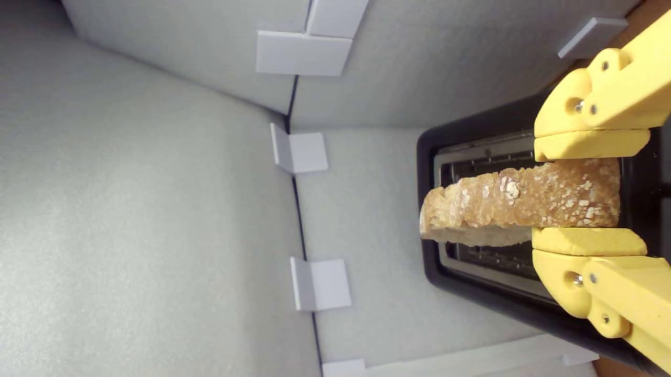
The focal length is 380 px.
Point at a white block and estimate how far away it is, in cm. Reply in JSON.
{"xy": [292, 53], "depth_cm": 51.5}
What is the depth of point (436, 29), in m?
0.507
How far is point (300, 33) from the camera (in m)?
0.487
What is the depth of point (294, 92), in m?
0.598
